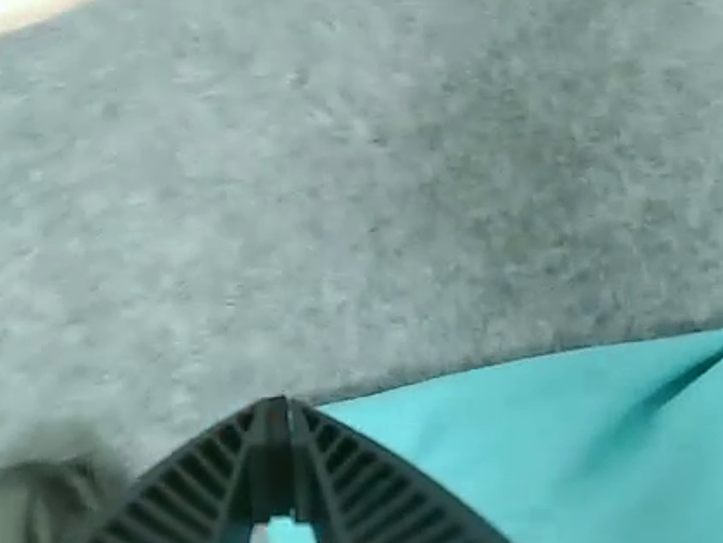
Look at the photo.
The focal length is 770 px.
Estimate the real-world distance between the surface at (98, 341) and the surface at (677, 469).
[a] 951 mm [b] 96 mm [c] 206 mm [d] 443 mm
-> [c]
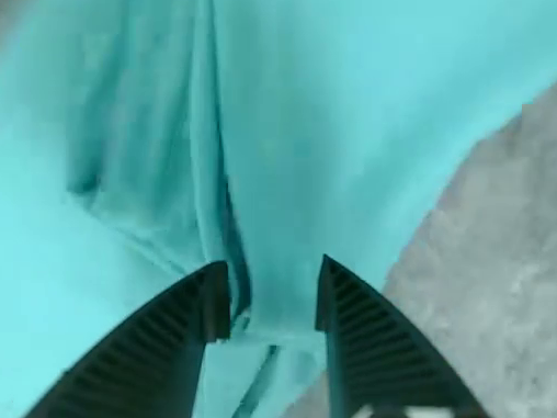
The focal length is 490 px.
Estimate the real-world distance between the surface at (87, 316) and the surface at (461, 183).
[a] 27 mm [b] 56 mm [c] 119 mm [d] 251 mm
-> [c]
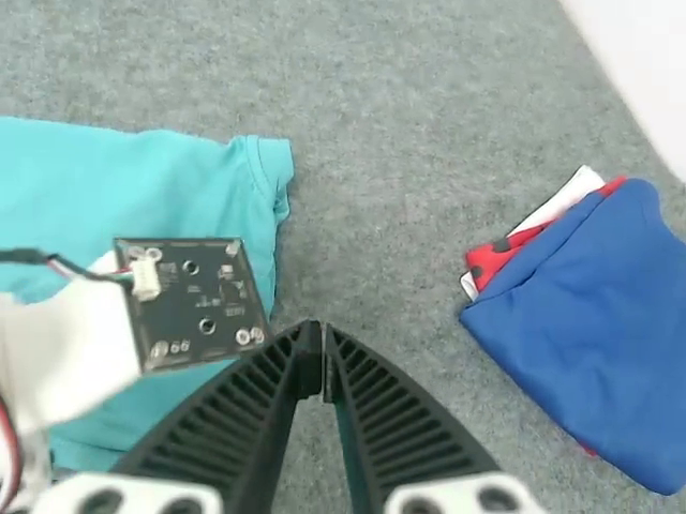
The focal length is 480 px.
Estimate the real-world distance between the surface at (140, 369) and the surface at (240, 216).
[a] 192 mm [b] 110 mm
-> [a]
